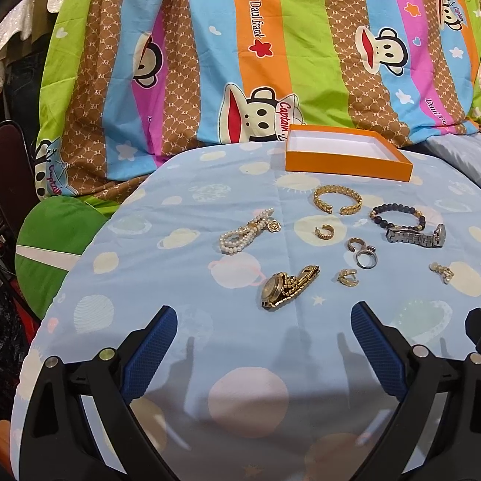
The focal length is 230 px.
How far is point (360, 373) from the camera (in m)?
0.116
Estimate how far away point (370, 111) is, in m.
0.494
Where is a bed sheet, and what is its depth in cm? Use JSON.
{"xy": [255, 393], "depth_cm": 11.4}
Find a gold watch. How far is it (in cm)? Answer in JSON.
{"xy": [281, 288], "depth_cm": 16.0}
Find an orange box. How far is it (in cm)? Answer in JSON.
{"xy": [325, 159], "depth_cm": 31.3}
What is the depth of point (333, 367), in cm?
12.2
